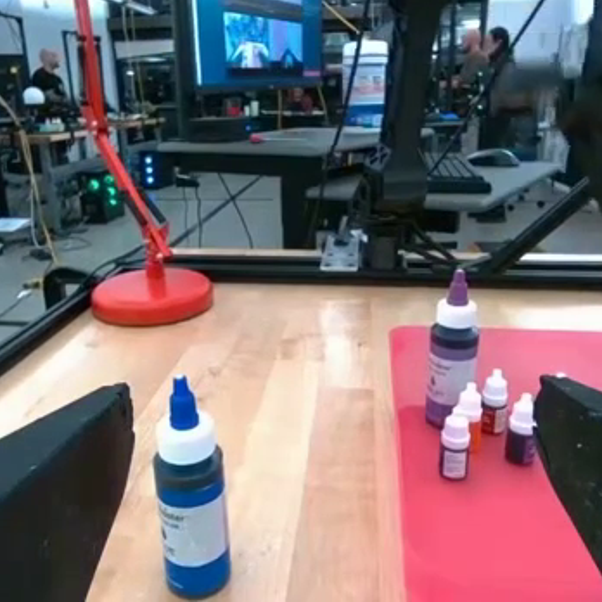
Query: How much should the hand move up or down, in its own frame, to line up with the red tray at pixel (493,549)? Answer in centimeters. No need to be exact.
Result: down: 19 cm
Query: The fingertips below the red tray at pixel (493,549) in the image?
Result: no
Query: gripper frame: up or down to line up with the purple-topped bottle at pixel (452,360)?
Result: down
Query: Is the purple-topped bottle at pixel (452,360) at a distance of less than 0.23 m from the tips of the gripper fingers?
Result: no
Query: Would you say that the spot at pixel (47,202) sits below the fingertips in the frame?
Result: no
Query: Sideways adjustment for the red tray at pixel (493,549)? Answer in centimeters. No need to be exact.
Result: right: 11 cm
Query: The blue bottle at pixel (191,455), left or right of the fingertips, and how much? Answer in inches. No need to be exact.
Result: left: 2 in
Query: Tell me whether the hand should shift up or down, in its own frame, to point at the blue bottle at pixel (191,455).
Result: down
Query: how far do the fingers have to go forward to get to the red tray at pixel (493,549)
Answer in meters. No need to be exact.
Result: 0.16 m
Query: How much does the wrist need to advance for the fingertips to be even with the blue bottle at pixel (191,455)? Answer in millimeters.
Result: 127 mm
